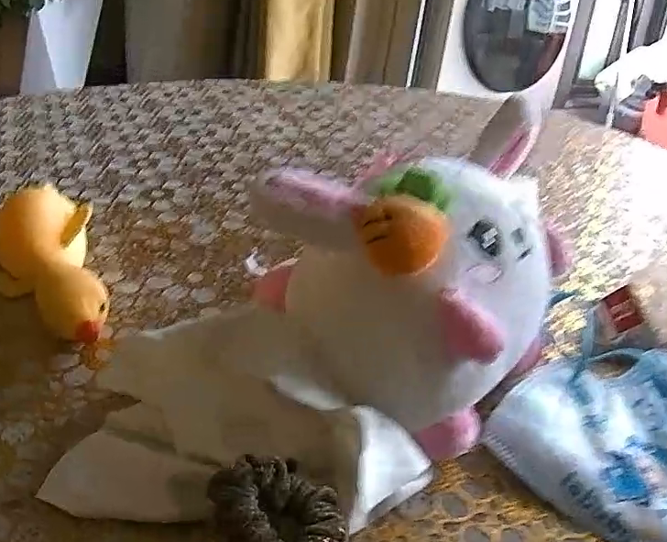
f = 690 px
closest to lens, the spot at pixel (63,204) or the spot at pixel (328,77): The spot at pixel (63,204).
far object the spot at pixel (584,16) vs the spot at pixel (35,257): The spot at pixel (584,16).
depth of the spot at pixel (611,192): 50 cm.
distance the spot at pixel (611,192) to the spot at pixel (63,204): 39 cm.
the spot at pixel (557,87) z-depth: 227 cm.
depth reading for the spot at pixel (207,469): 19 cm.
